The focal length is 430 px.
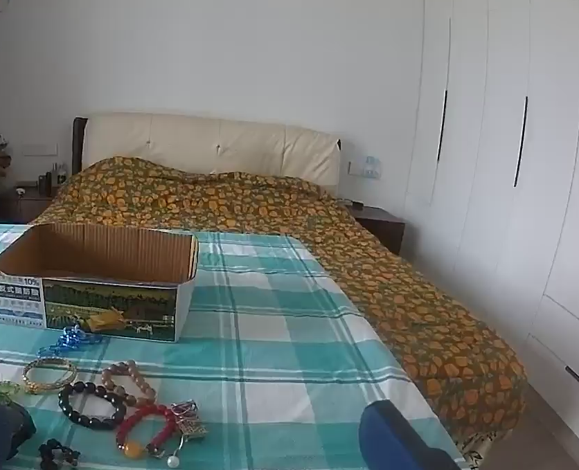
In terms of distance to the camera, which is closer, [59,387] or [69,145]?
[59,387]

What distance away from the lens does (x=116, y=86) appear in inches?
97.80

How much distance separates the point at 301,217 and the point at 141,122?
44.84 inches

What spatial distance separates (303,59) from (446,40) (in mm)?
1039

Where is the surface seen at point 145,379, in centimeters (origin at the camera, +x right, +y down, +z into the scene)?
(-16.3, 16.9, 45.4)

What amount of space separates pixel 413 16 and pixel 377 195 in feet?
4.661

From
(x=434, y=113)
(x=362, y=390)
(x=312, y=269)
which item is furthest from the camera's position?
(x=434, y=113)

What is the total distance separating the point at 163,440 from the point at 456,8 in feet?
9.989

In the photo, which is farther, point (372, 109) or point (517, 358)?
point (372, 109)

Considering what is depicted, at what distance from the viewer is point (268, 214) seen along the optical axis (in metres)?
2.394

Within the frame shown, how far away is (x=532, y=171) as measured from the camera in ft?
6.403

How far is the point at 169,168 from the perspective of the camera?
2482 millimetres

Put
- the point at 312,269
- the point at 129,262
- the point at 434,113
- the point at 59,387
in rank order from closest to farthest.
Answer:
the point at 59,387
the point at 129,262
the point at 312,269
the point at 434,113

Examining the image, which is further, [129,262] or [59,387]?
[129,262]

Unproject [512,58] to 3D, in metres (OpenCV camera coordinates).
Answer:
(1.319, -0.993, 2.027)

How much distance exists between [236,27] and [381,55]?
41.40 inches

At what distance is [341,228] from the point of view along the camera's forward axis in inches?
91.92

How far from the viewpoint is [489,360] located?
1.196 m

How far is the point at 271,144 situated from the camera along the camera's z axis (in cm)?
268.7

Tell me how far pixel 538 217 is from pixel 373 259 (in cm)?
93.1

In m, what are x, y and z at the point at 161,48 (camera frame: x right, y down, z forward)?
(-0.767, -1.231, 2.494)

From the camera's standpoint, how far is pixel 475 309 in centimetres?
232.3

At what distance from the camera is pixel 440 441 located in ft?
1.399
